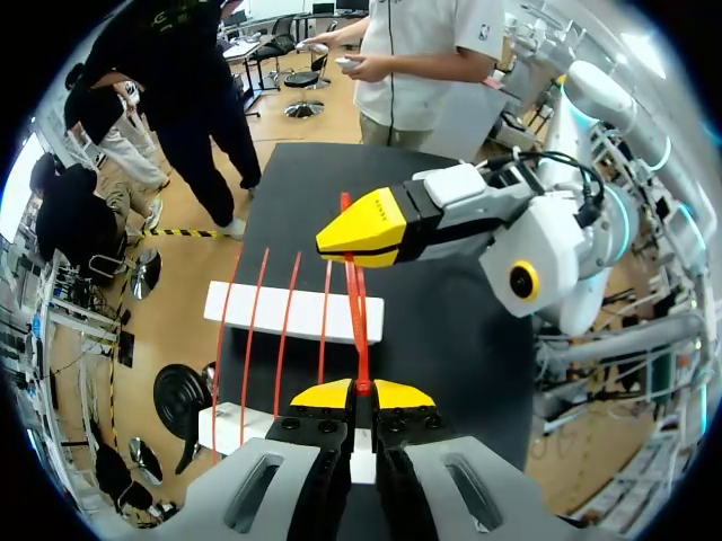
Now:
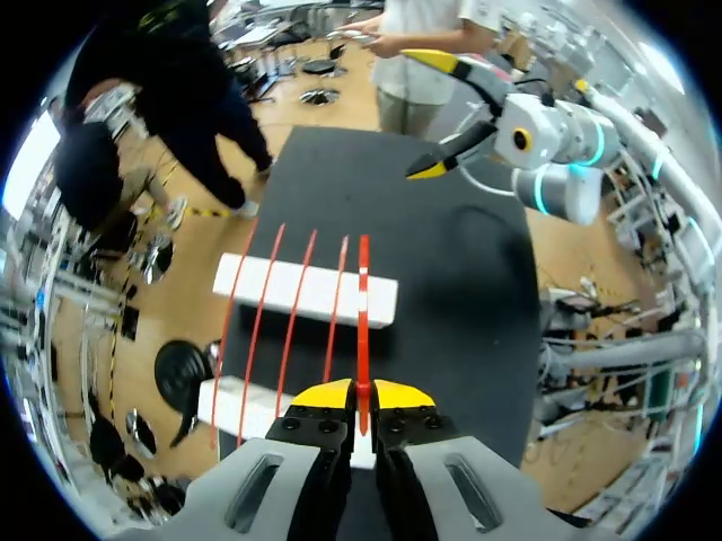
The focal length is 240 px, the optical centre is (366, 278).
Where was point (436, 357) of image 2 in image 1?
[429, 369]
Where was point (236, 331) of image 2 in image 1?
[229, 355]
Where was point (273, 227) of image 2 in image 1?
[259, 250]
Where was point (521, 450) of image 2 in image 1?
[523, 451]
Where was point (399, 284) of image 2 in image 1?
[386, 302]
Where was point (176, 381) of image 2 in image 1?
[176, 406]
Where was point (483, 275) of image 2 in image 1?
[472, 284]
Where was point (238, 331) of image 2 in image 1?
[231, 355]
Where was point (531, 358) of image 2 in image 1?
[526, 362]
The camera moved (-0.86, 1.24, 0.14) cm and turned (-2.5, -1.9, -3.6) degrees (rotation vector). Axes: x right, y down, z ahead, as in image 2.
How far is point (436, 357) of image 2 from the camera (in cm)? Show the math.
In image 1: (429, 369)
Lens distortion: too large to triangulate
Depth ≈ 42.5 cm
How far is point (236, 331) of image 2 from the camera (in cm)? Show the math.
In image 1: (229, 355)
Lens distortion: too large to triangulate
Depth ≈ 40.4 cm
